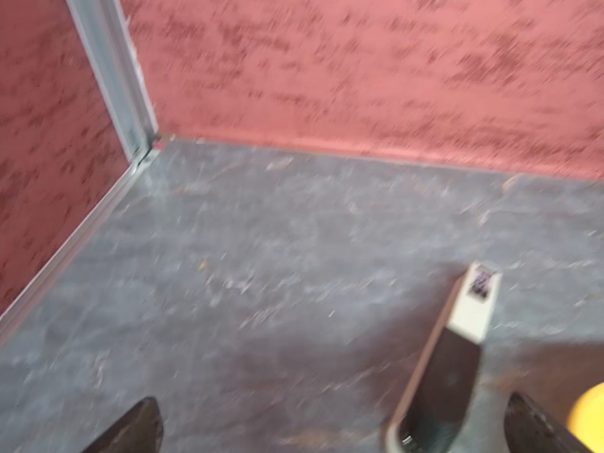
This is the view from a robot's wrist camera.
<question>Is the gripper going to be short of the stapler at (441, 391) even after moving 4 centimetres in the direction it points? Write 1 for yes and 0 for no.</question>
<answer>1</answer>
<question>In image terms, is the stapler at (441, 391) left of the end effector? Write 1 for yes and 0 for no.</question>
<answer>0</answer>
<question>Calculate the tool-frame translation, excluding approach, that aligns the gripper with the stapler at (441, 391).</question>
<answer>right: 5.7 centimetres, down: 7.2 centimetres</answer>
